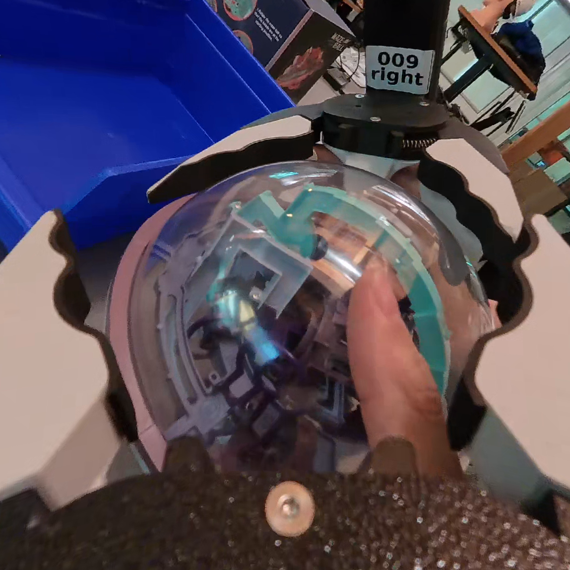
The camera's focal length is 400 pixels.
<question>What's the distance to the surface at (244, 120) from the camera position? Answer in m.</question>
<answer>Approximately 0.426 meters.</answer>
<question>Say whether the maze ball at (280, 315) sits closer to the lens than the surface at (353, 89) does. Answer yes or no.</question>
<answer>yes</answer>
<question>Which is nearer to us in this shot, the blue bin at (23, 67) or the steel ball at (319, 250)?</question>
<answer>The steel ball, by the look of it.</answer>
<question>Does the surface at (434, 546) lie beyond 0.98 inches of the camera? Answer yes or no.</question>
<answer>yes</answer>
